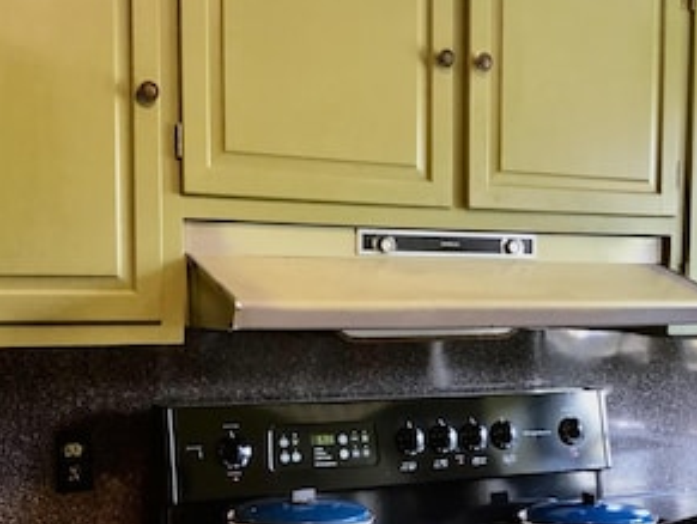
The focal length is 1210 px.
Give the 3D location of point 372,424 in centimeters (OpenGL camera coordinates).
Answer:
(5, -32, -236)

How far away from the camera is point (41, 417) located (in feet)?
7.31

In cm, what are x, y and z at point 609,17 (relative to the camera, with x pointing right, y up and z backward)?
(52, 48, -241)

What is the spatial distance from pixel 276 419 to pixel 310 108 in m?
0.59

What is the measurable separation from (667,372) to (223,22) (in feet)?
4.60

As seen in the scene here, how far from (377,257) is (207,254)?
32 centimetres

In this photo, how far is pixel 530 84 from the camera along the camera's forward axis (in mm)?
2329

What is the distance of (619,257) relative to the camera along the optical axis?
2438mm

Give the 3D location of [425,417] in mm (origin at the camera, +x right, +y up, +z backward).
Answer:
(154, -313, -2406)

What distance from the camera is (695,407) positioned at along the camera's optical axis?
2883 mm

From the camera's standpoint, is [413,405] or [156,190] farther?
[413,405]

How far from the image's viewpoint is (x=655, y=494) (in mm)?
2812

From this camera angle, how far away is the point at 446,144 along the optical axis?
2252mm

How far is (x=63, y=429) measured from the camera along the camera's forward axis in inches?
88.1

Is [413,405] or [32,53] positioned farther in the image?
[413,405]

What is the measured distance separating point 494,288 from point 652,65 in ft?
2.14

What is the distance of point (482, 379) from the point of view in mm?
2608

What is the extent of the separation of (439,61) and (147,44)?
54 cm

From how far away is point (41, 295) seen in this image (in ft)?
6.40

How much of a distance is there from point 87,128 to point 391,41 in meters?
0.57
